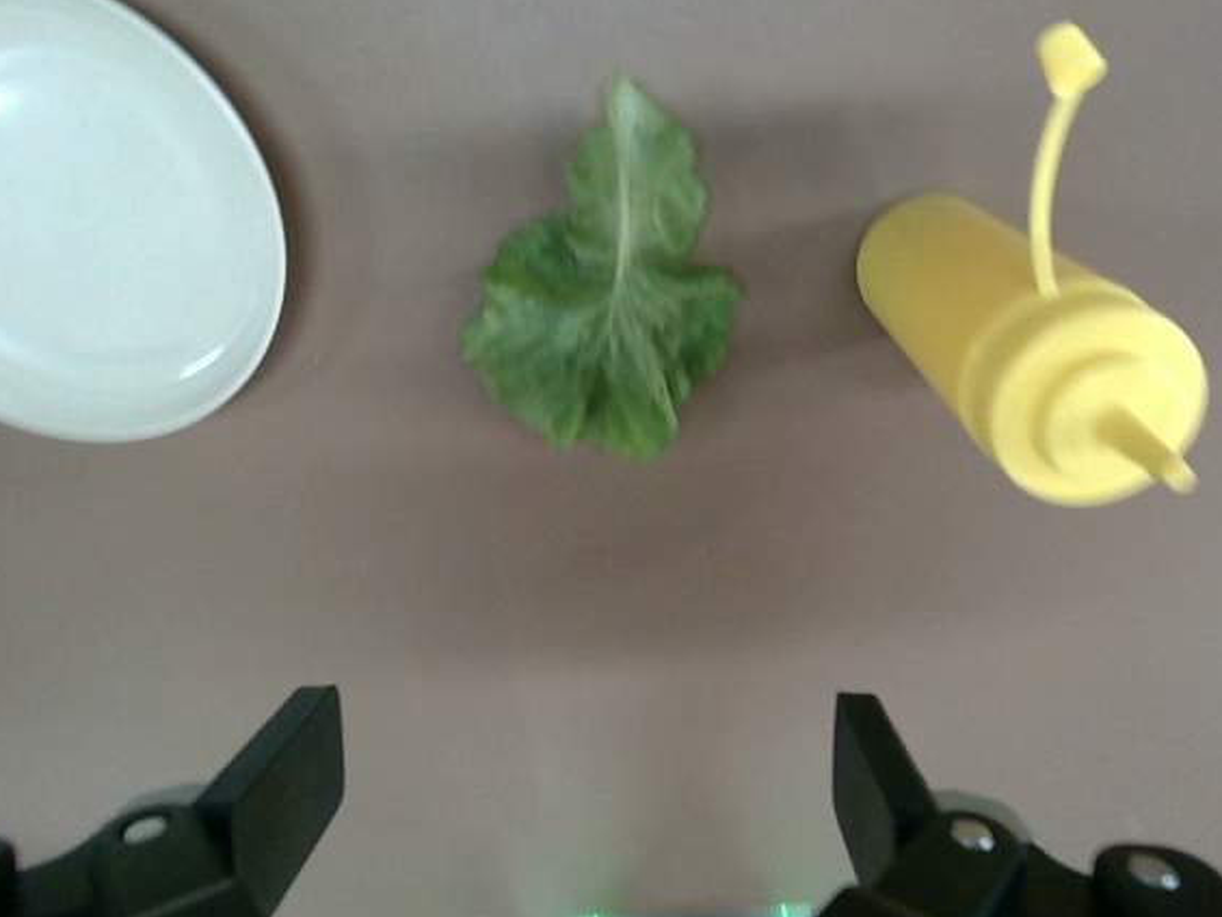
Compare the yellow squeeze bottle with the cream-white plate: which one is closer to the camera?
Answer:
the yellow squeeze bottle
From where this photo was taken, how far away is the green lettuce leaf? No need to be exact. Don't use digits.
Answer:
thirty-eight centimetres
22 centimetres of clearance, enough for the green lettuce leaf?
Answer:
yep
